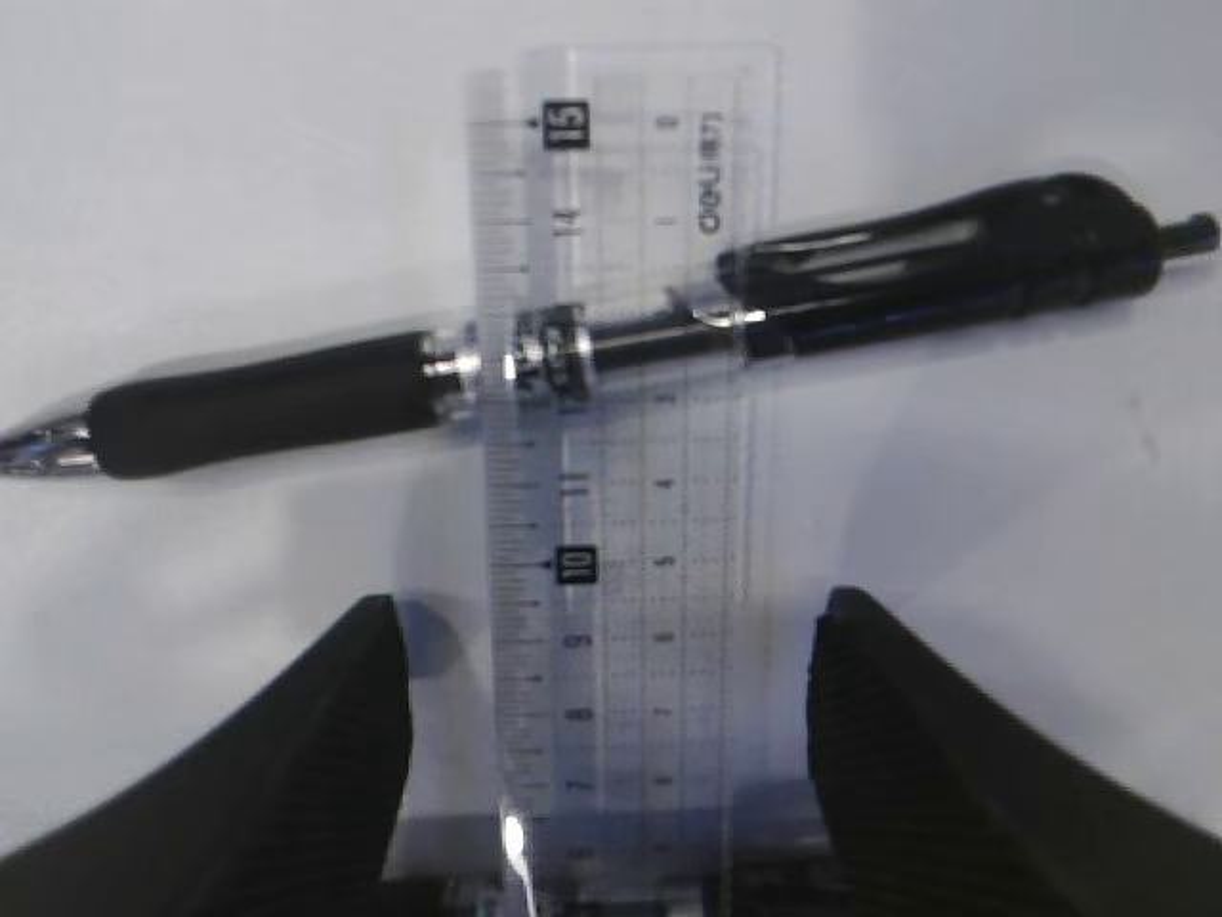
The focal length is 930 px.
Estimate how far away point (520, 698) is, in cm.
12.0
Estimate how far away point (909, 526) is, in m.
0.124
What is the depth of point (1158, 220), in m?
0.116
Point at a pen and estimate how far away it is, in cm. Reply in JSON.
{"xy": [1028, 247], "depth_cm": 10.7}
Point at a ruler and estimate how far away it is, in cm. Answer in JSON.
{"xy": [625, 163], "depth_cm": 11.0}
